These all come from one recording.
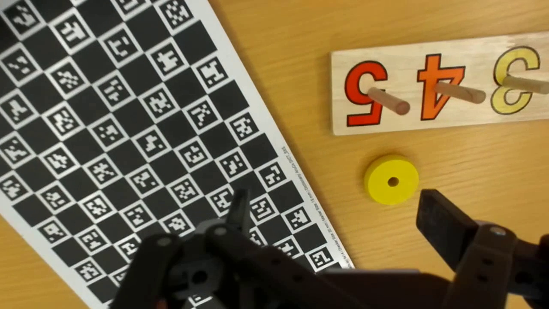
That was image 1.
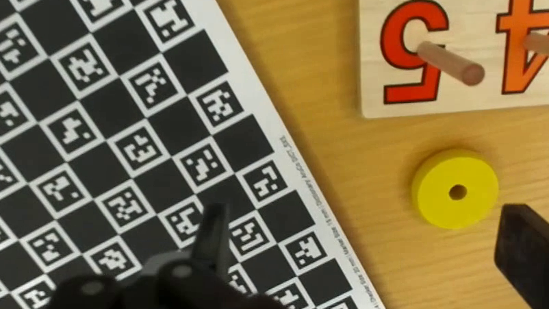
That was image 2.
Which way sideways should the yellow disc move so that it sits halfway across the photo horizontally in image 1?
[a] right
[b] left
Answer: [b] left
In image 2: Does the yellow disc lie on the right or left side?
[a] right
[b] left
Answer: [a] right
